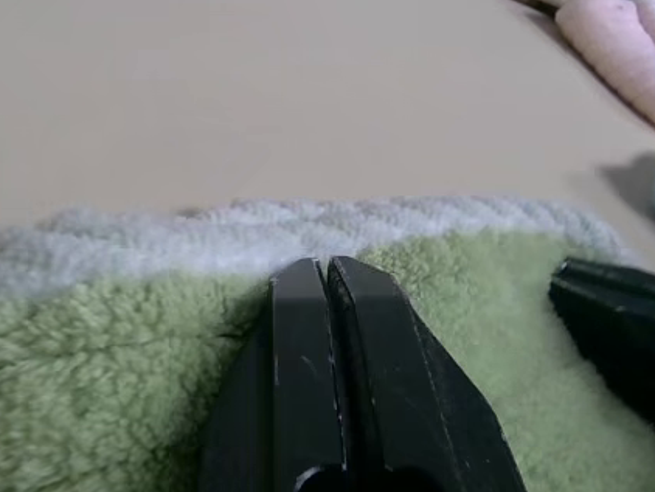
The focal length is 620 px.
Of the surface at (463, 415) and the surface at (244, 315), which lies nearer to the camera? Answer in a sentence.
Weighing the surface at (463, 415) against the surface at (244, 315) for camera distance, the nearer is the surface at (463, 415).
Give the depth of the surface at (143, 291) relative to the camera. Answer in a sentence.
In camera coordinates, the surface at (143, 291) has a depth of 3.1 in.
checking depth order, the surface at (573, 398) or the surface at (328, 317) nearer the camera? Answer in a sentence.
Measured from the camera, the closer of the surface at (573, 398) and the surface at (328, 317) is the surface at (328, 317).
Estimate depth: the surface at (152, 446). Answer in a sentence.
The scene depth at the surface at (152, 446) is 2.7 in.
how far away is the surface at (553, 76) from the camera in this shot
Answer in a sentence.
The estimated depth of the surface at (553, 76) from the camera is 15.6 in.
